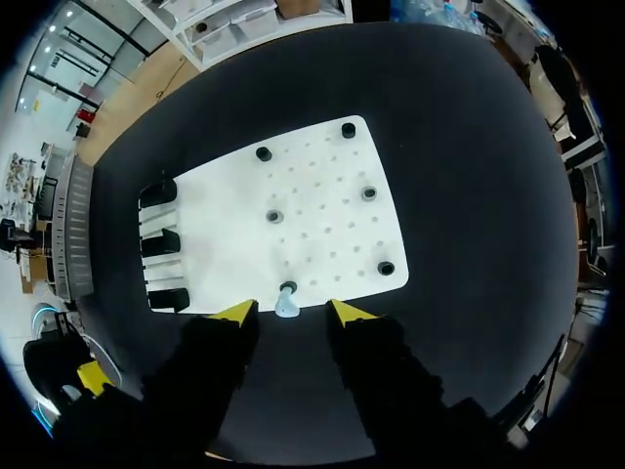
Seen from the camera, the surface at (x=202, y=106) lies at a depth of 222 mm.
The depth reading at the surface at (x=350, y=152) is 171 mm.
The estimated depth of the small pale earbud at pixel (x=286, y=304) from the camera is 143 mm.
